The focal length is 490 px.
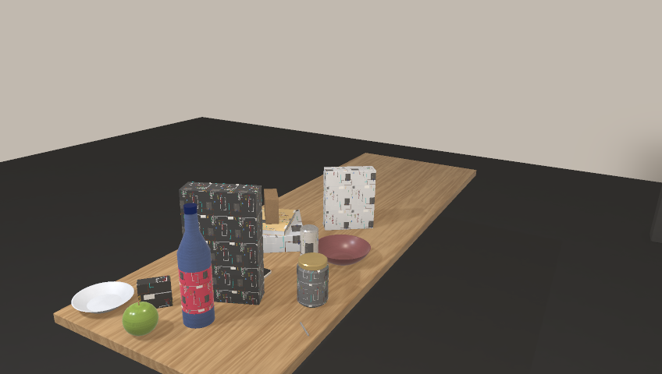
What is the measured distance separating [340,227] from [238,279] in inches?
22.01

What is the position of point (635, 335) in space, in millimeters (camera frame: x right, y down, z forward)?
(1480, 724, 2394)

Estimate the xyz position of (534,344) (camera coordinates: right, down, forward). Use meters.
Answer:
(0.957, 0.741, 2.315)

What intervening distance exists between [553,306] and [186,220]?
87.09 inches

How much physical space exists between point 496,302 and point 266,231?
1.623 m

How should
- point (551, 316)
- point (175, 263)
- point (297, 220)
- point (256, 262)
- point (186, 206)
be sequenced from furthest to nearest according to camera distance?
point (551, 316) > point (297, 220) > point (175, 263) > point (256, 262) > point (186, 206)

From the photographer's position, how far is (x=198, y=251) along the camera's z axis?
44.06 inches

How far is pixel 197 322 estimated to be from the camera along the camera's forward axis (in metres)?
1.167

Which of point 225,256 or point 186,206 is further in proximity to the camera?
point 225,256

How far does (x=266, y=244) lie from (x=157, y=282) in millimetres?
398

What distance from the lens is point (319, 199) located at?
79.84 inches

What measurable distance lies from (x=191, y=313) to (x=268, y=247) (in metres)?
0.427

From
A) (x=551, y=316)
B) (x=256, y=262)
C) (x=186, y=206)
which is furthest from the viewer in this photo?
(x=551, y=316)

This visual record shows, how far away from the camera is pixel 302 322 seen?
120.6 cm

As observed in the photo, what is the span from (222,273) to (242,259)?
0.070m

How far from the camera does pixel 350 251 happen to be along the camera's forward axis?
1563mm

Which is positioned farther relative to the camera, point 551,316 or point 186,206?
point 551,316

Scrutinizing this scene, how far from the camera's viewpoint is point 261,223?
1.247m

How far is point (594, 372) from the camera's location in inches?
83.94

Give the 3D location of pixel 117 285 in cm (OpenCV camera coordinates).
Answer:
(-57.2, 26.5, 131.8)

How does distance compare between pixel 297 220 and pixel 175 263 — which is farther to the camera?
pixel 297 220

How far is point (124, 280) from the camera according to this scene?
4.514 ft

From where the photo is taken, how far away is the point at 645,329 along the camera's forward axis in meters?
2.445
